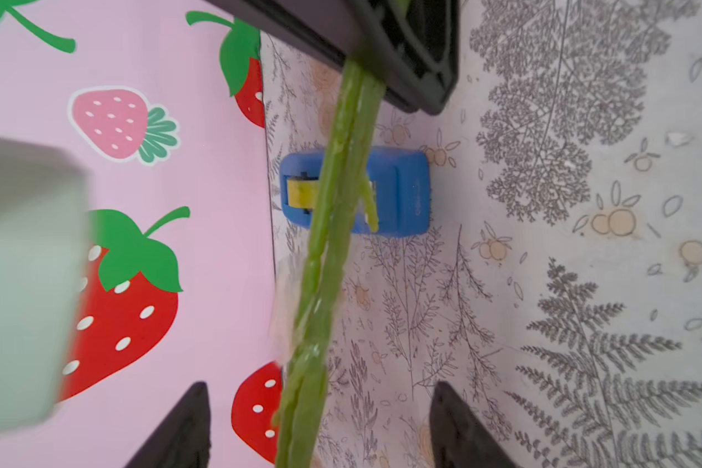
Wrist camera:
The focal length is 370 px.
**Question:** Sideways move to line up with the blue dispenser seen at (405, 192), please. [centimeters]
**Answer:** Right 4.9 cm

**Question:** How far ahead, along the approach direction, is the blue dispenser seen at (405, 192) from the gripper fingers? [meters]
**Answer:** 0.138 m

